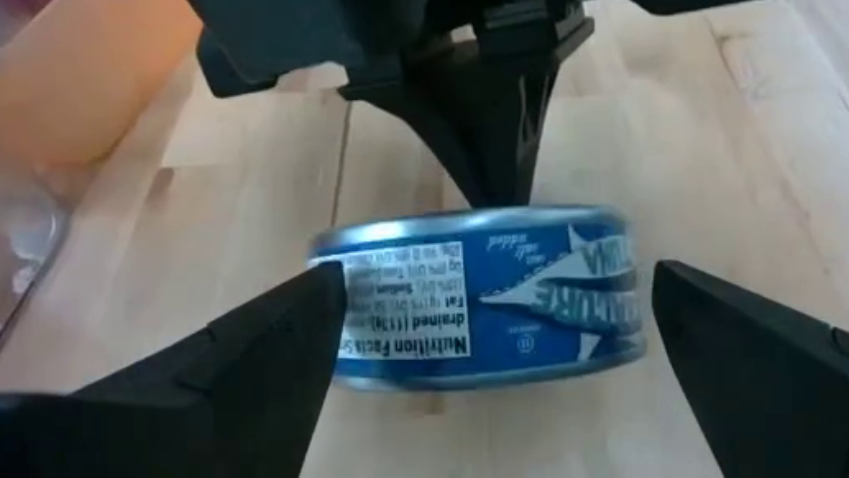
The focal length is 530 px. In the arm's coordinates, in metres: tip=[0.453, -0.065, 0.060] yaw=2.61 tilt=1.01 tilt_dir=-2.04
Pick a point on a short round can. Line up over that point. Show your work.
Short round can: pixel (491, 314)
Where the gripper would land: (503, 279)
Gap right in the image ~ -0.002 m
Gap up in the image ~ -0.010 m
Image right, in the arm's axes = (cos(yaw), sin(yaw)) = (cos(2.61), sin(2.61)) = (-0.862, 0.507)
Image up, in the arm's axes = (-sin(yaw), cos(yaw)) = (-0.507, -0.862)
Move = gap right * image right + gap up * image up = -0.002 * (-0.862, 0.507) + (-0.010) * (-0.507, -0.862) = (0.007, 0.008) m
Target = tip + move = (0.453, -0.065) + (0.007, 0.008) = (0.460, -0.057) m
Distance to move = sqrt(0.007**2 + 0.008**2) = 0.011 m
Lined up before the move (within 0.02 m)? 0.011 < 0.02, so yes
